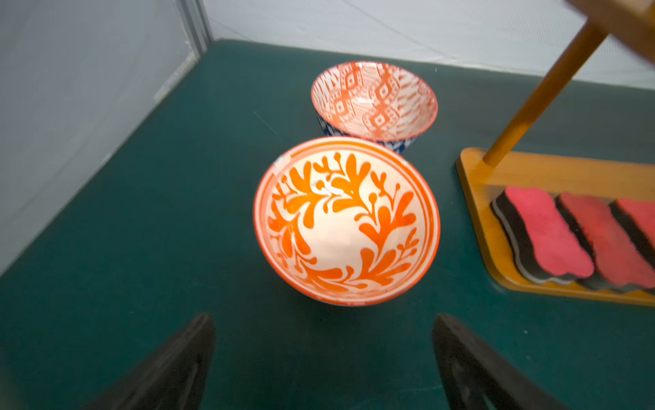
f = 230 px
In the pointing direction, the distance still to close between the jaws and the patterned bowl at (346, 212) is 10.1 cm.
With respect to the gripper tips, the lateral displacement of the patterned bowl at (346, 212) is 1.9 cm right.
